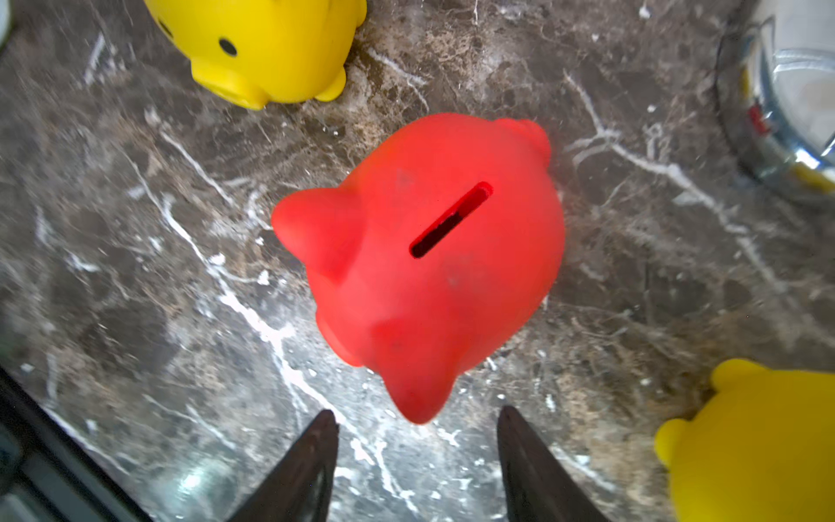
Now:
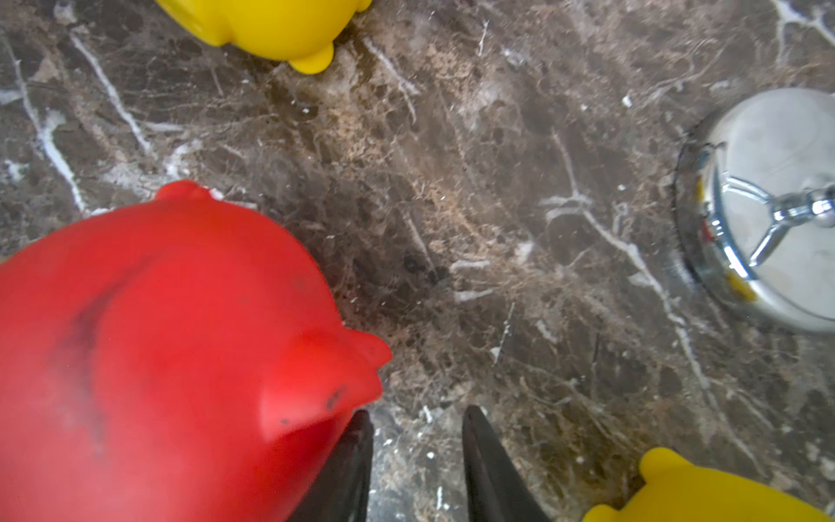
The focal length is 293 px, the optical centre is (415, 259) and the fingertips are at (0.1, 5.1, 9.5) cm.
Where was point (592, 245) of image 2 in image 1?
[627, 178]
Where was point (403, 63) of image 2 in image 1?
[407, 59]
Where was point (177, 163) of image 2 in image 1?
[254, 207]
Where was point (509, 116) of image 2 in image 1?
[517, 74]
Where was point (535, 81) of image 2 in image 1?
[537, 28]
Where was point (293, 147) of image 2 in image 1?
[333, 167]
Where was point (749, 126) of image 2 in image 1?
out of view
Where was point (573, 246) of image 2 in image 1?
[606, 183]
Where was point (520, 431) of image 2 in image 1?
[580, 365]
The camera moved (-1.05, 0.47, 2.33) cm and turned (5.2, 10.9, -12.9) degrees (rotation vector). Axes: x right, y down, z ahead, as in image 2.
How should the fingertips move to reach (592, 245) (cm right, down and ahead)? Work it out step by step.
Match in image 1: (627, 178)
Lens distortion: small
Without the rotation = (627, 178) rotated by (-5.2, -10.9, 12.9) degrees = (558, 250)
Parallax in x = 558 - 592 = -34 px
Pixels from centre = 558 - 415 = 143 px
Depth = (focal length × move right - pixels from centre × move ahead) / parallax = (293 × (-1.05) - 143 × 2.33) / (-34) = (-307.65 - 333.19) / (-34) = -640.84 / (-34) = 18.8 cm
Right of the camera = (x - centre x) × depth / focal length = (592 - 415) × 18.8 / 293 = 11.4 cm
Down from the camera = (y - centre y) × depth / focal length = (245 - 259) × 18.8 / 293 = -0.9 cm
From the fingertips = (right, down, depth) - fingertips = (11.4, -0.9, 18.8) - (0.1, 5.1, 9.5) = (11.3, -6.0, 9.3) cm
Between the fingers? no
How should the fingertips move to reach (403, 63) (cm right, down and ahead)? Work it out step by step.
Match in image 1: (407, 59)
Lens distortion: small
Without the rotation = (407, 59) rotated by (-5.2, -10.9, 12.9) degrees = (393, 91)
Parallax in y = 91 - 63 = 28 px
Pixels from centre = 91 - 259 = -168 px
Depth = (focal length × move down - pixels from centre × move ahead) / parallax = (293 × 0.47 - (-168) × 2.33) / 28 = (137.71 - (-391.44)) / 28 = 529.15 / 28 = 18.9 cm
Right of the camera ≈ -0.8 cm
Down from the camera ≈ -11.8 cm
From the fingertips = (right, down, depth) - fingertips = (-0.8, -11.8, 18.9) - (0.1, 5.1, 9.5) = (-0.9, -16.9, 9.4) cm
Between the fingers? no
